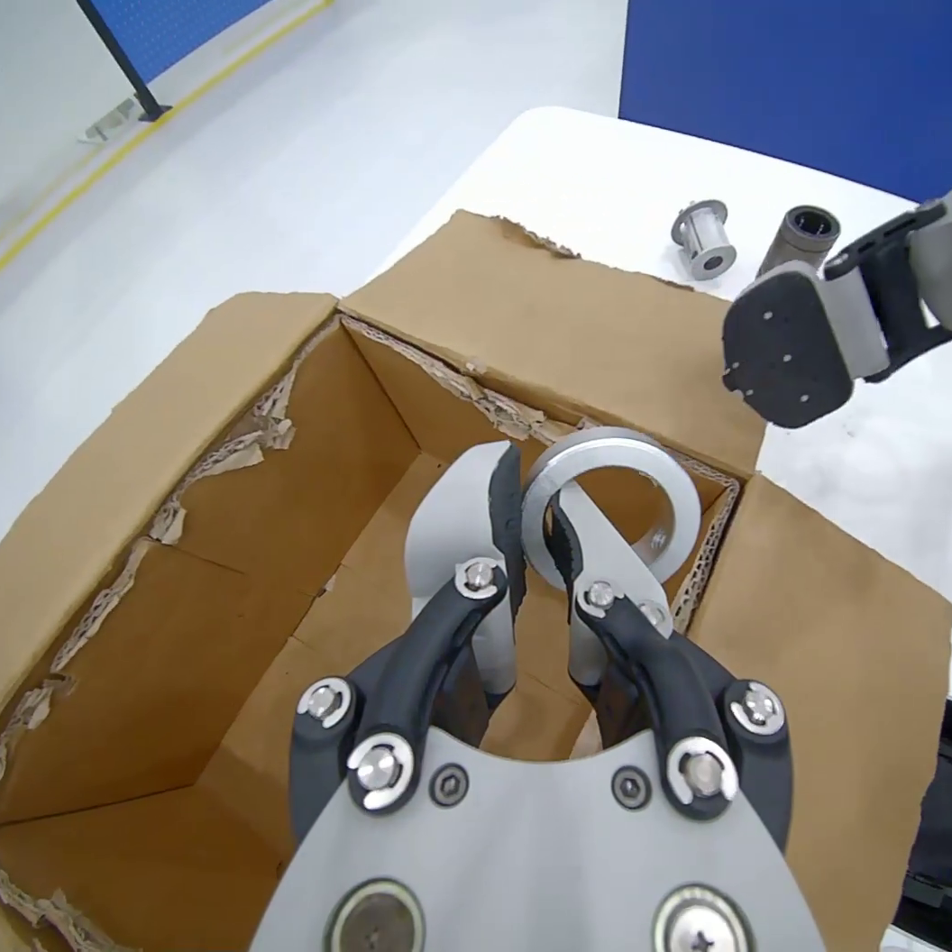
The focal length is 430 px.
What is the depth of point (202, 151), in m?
1.805
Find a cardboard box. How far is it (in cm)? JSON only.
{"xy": [210, 560], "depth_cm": 22.7}
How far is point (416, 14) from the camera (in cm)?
228.9
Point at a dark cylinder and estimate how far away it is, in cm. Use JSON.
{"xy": [807, 233], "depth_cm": 39.6}
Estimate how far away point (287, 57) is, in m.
2.160
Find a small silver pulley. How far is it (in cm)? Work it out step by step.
Pixel: (699, 229)
Edges: (695, 203), (711, 278)
Size in pixels = sqrt((711 - 695)**2 + (278 - 203)**2) = 77 px
Actual size ~ 7.6 cm
Distance from the camera = focal length * actual size / size in pixels = 430 * 7.6 / 77 = 42.4 cm
